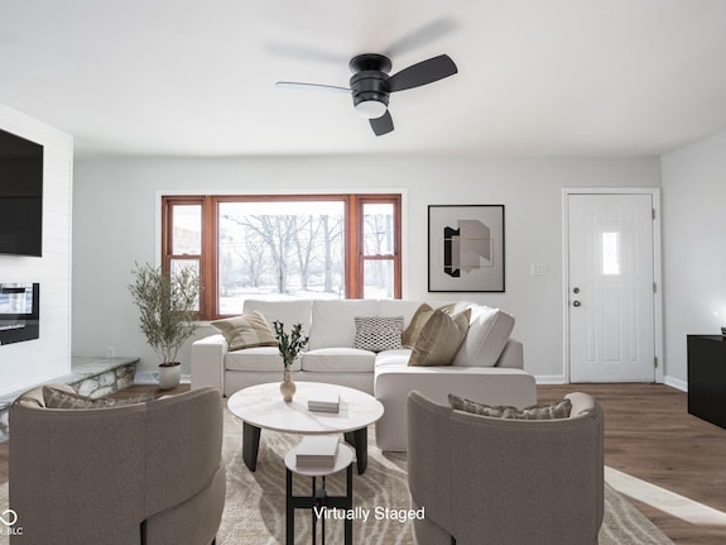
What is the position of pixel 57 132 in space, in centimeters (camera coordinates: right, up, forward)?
(-278, 128, 392)

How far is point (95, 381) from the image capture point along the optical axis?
4.04m

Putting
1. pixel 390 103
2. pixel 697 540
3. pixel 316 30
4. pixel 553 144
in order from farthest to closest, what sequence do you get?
pixel 553 144 → pixel 390 103 → pixel 316 30 → pixel 697 540

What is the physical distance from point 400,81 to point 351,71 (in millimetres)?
437

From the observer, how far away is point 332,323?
4.27 m

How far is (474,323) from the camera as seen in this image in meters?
3.01

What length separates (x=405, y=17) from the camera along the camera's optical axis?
218cm

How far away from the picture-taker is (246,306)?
4.44 meters

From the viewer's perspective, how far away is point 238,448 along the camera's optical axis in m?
2.89

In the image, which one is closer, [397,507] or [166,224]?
[397,507]

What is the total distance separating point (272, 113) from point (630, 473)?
3550 millimetres

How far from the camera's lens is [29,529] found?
126 cm

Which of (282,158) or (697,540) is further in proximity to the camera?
(282,158)

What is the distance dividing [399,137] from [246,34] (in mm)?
1988

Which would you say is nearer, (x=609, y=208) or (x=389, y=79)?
(x=389, y=79)

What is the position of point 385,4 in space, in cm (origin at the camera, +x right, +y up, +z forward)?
(11, 131, 208)

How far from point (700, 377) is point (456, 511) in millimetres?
3466

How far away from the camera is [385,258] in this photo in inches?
189

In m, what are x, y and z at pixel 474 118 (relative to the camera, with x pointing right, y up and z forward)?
(0.94, 1.30, 3.59)

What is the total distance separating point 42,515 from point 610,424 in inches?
142

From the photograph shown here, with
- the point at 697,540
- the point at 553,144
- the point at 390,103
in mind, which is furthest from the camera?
the point at 553,144

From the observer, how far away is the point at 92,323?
486 centimetres

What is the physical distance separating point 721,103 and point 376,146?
9.38ft
